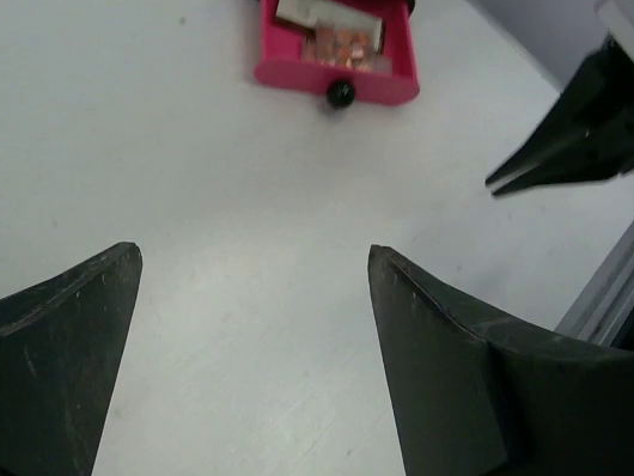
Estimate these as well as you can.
Find the left/right offset of the tan-pink eyeshadow palette @ (346, 43) relative to the tips of the gripper. Report lengths in cm.
right by 9 cm
Distance the end effector must still advance to come level with the open pink plastic drawer @ (296, 79)? Report lengths in cm.
32 cm
How far from the camera would you say the tan-pink eyeshadow palette @ (346, 43) is? Report lengths in cm.
51 cm
Would you say the open pink plastic drawer @ (296, 79) is left or right of the gripper?
right
